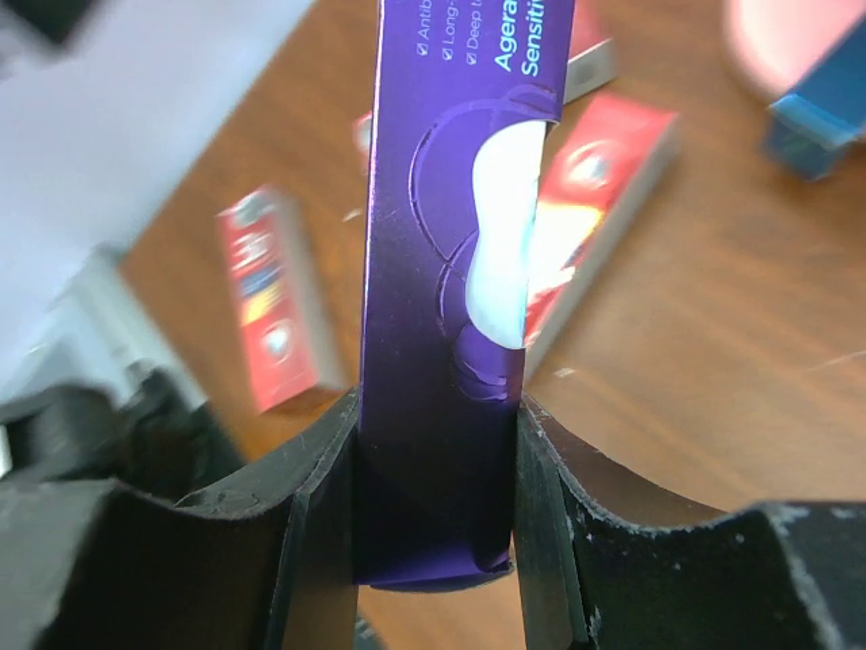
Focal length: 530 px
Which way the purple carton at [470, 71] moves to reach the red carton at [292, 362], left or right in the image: left.
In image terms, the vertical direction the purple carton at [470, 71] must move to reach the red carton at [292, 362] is down.
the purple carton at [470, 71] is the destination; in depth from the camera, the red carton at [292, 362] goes closer
